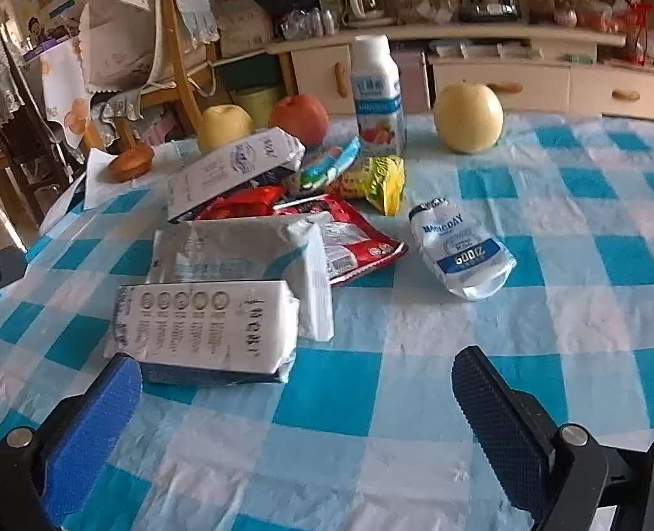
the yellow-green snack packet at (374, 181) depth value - 33.7 centimeters
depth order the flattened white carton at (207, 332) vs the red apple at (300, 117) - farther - the red apple
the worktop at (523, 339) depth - 21.4 centimeters
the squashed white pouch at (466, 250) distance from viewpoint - 25.3 centimeters
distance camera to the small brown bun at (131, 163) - 50.7 centimeters
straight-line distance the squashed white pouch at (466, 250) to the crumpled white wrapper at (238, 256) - 15.9 centimeters
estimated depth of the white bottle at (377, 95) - 38.0 centimeters
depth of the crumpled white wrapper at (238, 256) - 27.0 centimeters
